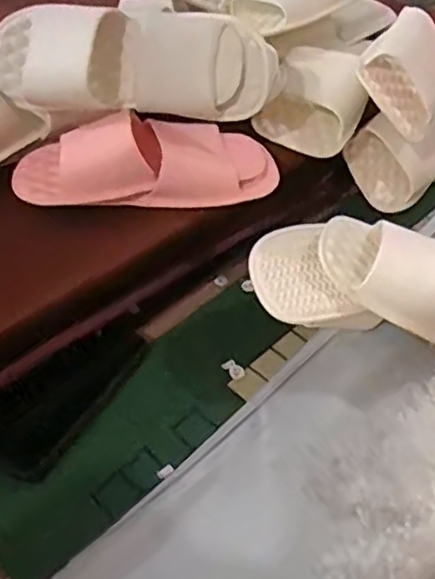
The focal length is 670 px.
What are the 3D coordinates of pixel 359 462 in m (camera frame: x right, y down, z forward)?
(0.111, 0.135, 0.541)

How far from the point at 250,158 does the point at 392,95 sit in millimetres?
193

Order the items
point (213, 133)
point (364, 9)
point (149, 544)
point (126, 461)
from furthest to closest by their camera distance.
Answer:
1. point (364, 9)
2. point (213, 133)
3. point (126, 461)
4. point (149, 544)

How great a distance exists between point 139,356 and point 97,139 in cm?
20.2

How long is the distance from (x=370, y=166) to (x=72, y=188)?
0.359m

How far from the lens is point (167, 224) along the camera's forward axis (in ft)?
1.961

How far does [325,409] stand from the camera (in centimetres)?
58.3

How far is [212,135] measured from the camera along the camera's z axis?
24.58 inches

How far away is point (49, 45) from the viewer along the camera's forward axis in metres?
0.578

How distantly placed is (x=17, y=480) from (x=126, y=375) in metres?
0.126

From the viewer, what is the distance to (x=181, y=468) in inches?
21.12

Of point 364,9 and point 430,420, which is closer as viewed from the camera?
point 430,420

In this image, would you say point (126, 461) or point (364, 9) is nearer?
point (126, 461)

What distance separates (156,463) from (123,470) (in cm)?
2.8

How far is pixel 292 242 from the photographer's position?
0.618 m

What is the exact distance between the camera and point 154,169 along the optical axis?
0.586 metres

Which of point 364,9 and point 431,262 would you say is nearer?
point 431,262

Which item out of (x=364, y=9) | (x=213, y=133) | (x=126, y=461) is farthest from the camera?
(x=364, y=9)

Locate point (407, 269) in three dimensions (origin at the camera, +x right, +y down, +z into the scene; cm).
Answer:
(16.0, -1.8, 57.0)

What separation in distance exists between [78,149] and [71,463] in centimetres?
26.5

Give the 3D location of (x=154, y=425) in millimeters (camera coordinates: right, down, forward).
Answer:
(-54, 115, 576)

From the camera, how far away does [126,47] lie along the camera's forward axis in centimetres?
58.6

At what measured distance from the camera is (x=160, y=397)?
59.5 cm
